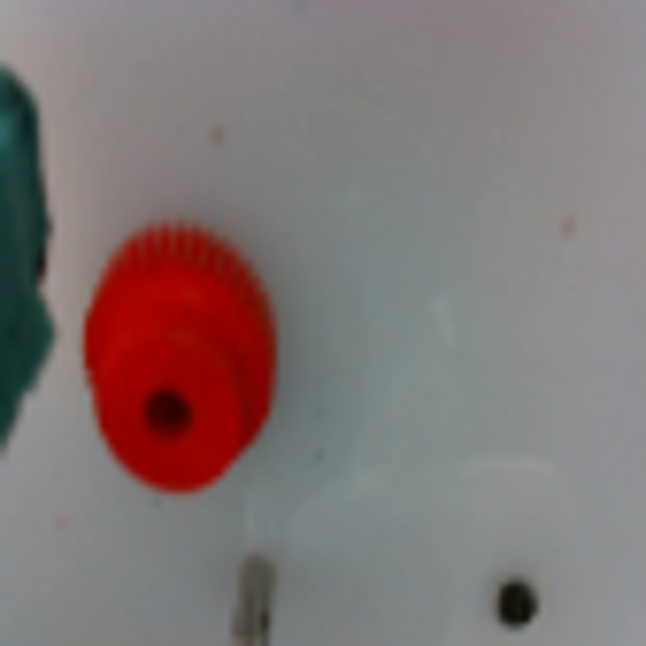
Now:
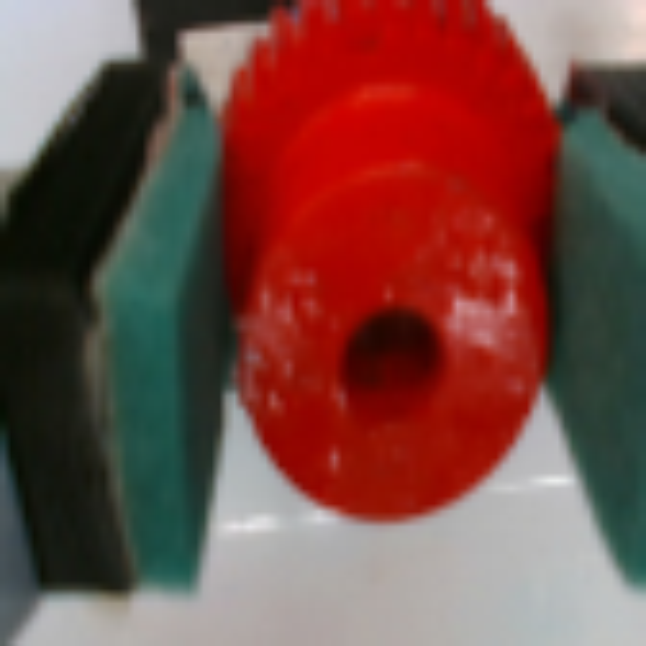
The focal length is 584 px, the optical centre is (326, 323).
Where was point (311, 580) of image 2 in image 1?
out of view
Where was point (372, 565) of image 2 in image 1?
out of view
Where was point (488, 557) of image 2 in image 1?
out of view
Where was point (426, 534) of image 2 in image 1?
out of view
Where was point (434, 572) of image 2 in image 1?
out of view
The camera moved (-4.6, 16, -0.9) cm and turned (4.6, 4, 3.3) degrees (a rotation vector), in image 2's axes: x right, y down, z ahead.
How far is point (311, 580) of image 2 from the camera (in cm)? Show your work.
In image 1: out of view, so can't triangulate
Estimated depth ~ 38.3 cm
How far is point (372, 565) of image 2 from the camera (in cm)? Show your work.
In image 1: out of view, so can't triangulate
Estimated depth ~ 38.2 cm
